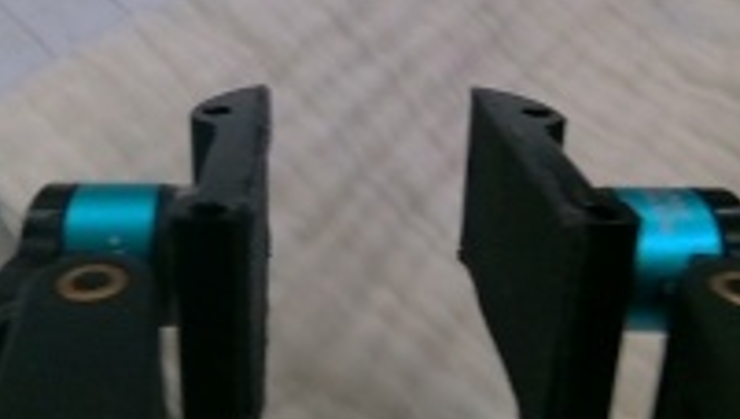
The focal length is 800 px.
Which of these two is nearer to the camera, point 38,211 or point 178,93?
point 38,211

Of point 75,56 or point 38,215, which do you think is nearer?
point 38,215

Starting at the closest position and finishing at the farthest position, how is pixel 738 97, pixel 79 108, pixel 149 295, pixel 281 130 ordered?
1. pixel 149 295
2. pixel 79 108
3. pixel 281 130
4. pixel 738 97

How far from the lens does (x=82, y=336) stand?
6.1 cm

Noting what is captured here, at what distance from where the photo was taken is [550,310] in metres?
0.080

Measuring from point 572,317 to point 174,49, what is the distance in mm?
107

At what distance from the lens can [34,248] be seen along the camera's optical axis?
0.076 m

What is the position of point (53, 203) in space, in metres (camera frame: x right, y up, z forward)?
(-0.032, 0.001, 0.078)

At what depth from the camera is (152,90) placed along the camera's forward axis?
0.148 metres

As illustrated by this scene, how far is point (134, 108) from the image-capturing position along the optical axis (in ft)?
0.471

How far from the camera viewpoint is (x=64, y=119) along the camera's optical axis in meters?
0.136

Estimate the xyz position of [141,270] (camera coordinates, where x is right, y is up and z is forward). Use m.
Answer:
(-0.020, -0.005, 0.069)

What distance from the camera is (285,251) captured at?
147 mm

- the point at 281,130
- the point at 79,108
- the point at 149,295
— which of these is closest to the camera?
the point at 149,295

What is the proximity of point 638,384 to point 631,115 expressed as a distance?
0.225 ft

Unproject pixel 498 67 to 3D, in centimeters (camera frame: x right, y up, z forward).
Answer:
(2.9, 3.2, 18.2)

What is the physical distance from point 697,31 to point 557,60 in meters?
0.042

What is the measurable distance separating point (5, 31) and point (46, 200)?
9.7 cm

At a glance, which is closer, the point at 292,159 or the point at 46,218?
the point at 46,218

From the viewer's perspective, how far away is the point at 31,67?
155mm

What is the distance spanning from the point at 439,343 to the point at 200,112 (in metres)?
0.070

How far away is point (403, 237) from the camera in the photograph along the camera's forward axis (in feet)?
0.505

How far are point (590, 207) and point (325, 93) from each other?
0.321 ft
